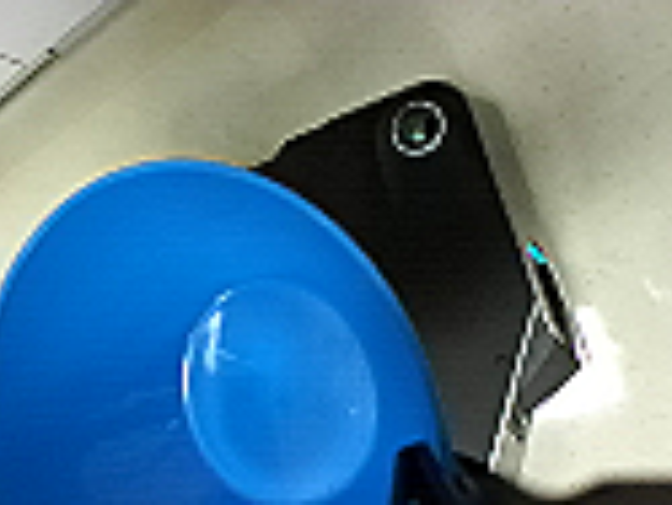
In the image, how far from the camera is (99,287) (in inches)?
7.45

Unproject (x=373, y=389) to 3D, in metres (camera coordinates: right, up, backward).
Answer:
(0.014, -0.050, -0.175)

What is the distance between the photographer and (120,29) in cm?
108.2

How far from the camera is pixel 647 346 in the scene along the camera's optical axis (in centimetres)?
61.5

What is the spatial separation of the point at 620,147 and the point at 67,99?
1.15 metres

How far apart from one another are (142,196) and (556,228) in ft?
2.03

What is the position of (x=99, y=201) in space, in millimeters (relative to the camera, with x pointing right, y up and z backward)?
(-82, 18, -173)

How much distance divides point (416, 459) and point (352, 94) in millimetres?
783

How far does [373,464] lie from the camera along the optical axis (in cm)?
17.4

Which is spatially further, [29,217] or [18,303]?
[29,217]

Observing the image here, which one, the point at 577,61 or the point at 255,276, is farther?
the point at 577,61

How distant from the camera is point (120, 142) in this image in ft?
3.48

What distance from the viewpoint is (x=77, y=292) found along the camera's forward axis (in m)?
0.19

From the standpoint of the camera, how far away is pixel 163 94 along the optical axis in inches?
39.91

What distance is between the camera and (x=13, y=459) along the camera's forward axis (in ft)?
0.58

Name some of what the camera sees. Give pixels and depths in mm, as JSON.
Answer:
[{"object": "bright blue bowl", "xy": [206, 351], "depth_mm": 206}]

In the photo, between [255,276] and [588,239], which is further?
[588,239]

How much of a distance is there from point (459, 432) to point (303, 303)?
0.29m
